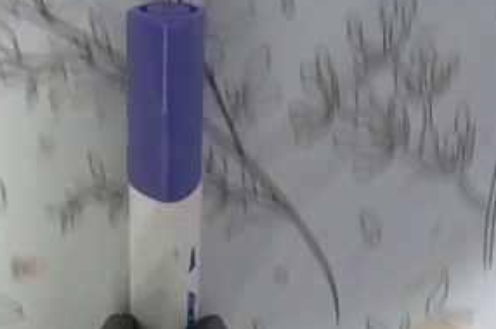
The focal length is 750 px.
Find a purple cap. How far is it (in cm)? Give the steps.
Position in the image: (163, 25)
Opposite edges: (166, 2), (166, 201)
Size in the image = 201 - 2 = 199 px
True size ≈ 3.2 cm
Depth = focal length * true size / size in the image = 750 * 3.2 / 199 = 12.1 cm
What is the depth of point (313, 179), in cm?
14.0
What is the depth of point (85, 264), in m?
0.142
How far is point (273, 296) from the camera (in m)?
0.152
